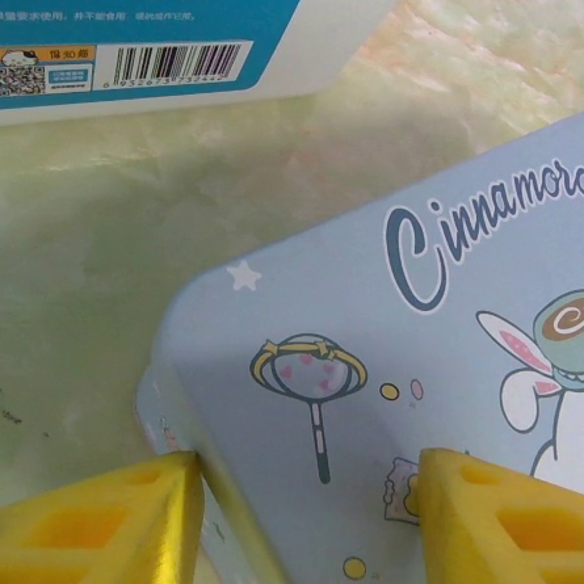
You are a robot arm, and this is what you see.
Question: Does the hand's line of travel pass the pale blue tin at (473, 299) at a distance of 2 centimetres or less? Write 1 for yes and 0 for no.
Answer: 0

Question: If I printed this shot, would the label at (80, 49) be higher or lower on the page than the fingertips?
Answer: higher

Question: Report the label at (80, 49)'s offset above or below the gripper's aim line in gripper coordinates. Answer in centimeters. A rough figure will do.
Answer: up by 6 centimetres

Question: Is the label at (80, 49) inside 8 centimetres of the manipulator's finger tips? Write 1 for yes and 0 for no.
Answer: 0

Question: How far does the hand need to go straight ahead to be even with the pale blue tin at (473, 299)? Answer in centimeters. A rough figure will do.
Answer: 3 centimetres

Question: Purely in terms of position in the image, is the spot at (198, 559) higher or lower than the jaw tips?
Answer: lower

